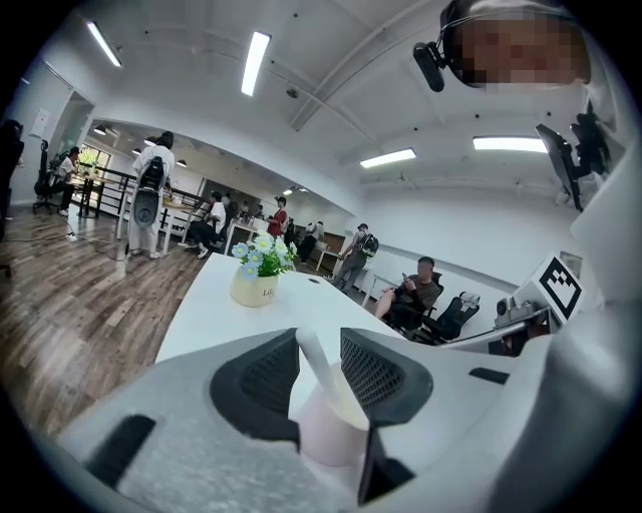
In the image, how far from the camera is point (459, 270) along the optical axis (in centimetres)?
228.8

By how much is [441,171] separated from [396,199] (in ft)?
4.51

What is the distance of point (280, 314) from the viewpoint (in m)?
0.36

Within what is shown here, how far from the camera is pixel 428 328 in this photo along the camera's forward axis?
5.947 feet

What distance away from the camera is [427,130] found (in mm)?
1832

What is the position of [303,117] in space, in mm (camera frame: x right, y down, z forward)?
(-416, -3132, 2700)

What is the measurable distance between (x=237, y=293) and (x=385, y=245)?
3947mm

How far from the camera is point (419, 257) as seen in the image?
301.5 cm

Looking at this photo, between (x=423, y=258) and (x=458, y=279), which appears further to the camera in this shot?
(x=458, y=279)

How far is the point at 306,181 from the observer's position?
12.031 feet

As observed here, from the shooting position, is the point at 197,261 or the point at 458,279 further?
the point at 458,279

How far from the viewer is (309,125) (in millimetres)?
2887

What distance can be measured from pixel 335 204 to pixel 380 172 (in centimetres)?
156.2

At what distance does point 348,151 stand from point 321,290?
13.197 feet

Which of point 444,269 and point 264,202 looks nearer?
point 444,269

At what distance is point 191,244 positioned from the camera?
91.19 inches

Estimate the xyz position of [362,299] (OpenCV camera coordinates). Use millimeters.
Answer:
(989, 1050, 3532)
